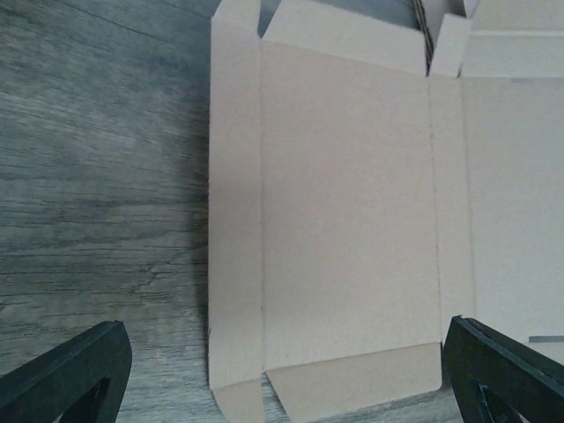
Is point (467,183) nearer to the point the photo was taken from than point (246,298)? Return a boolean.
false
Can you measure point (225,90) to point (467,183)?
The segment joining point (225,90) and point (467,183) has a length of 189 mm.
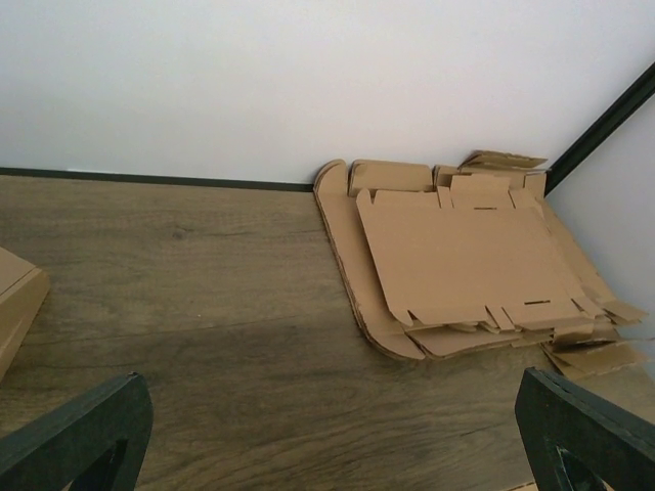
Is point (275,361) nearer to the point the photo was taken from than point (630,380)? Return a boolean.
true
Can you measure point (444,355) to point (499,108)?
The segment joining point (444,355) and point (499,108) has a length of 437 mm.
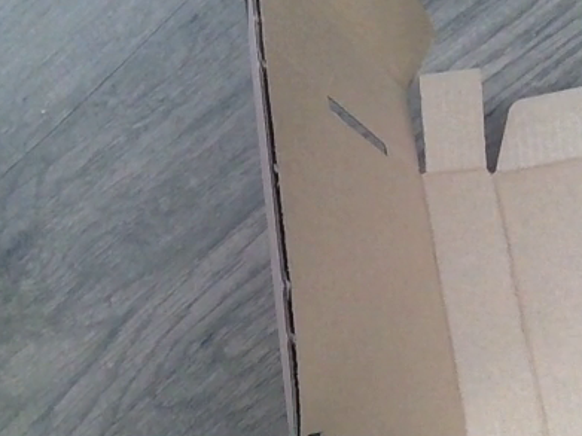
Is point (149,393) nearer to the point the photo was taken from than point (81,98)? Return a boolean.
true
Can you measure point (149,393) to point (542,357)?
The segment joining point (149,393) and point (542,357) has a length of 187 mm.
